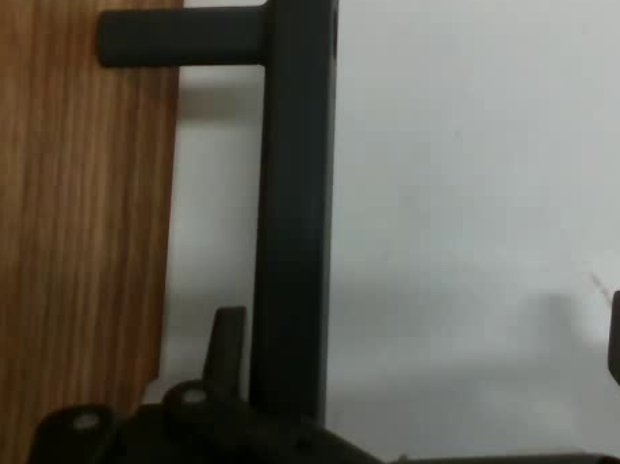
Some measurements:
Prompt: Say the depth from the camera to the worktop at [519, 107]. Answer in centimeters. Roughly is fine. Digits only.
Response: 23

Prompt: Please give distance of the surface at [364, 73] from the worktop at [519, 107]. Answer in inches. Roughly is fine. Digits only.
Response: 2

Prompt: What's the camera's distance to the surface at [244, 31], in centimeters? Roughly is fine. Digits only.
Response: 18

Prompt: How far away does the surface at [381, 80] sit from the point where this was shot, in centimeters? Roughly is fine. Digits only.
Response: 24

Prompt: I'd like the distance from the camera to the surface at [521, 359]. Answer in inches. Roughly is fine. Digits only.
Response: 8

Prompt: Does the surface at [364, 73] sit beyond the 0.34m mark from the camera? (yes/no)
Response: no

